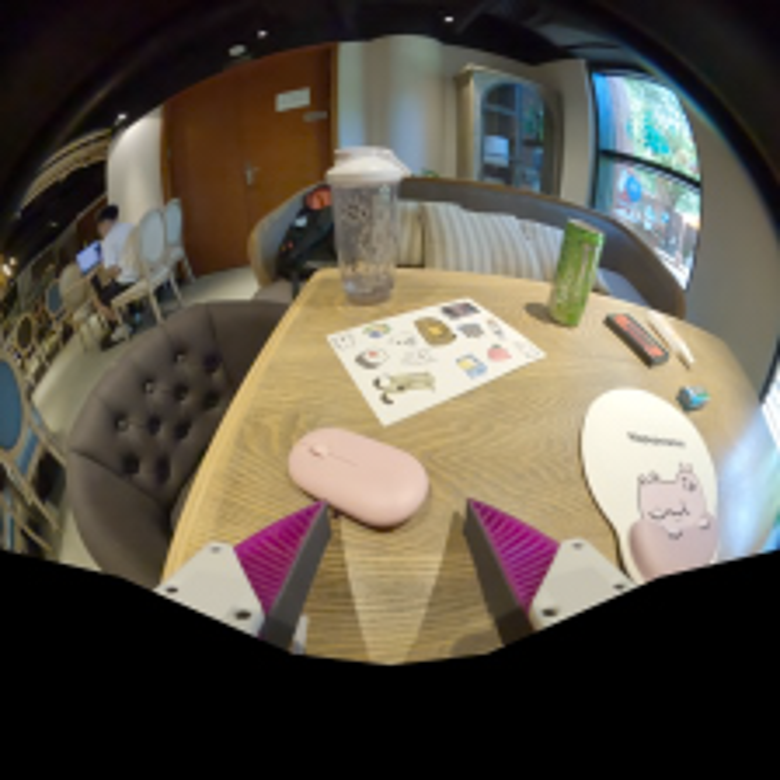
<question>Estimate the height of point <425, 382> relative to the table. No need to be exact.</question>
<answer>0.00 m</answer>
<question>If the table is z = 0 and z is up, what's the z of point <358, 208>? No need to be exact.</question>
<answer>0.14 m</answer>
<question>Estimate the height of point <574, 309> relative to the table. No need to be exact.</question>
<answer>0.03 m</answer>
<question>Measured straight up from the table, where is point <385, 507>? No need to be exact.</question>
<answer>0.03 m</answer>
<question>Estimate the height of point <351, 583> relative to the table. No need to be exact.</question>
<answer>0.00 m</answer>
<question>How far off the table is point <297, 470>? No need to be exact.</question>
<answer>0.02 m</answer>
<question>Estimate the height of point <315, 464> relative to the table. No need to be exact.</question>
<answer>0.02 m</answer>
